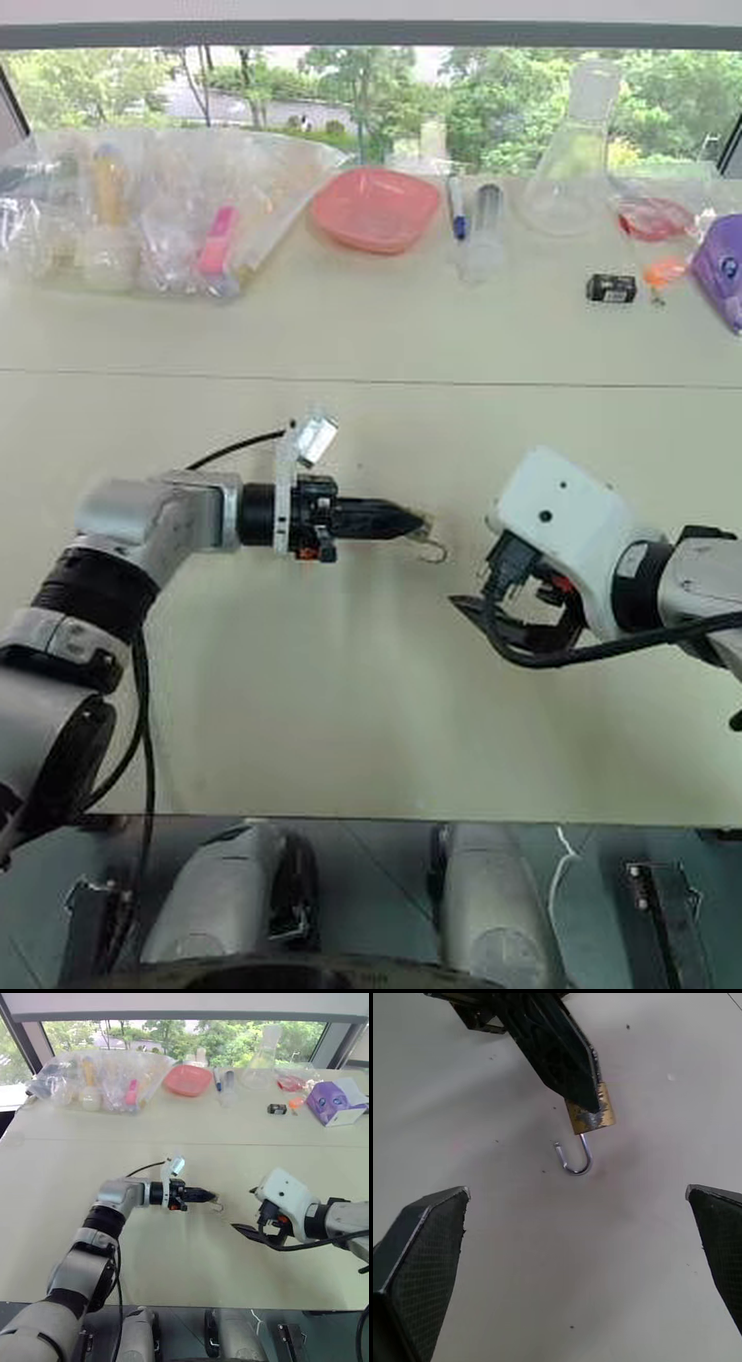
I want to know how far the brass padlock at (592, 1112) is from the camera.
0.148 m
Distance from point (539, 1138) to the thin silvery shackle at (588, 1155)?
0.030 m
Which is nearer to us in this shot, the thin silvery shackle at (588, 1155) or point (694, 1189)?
point (694, 1189)
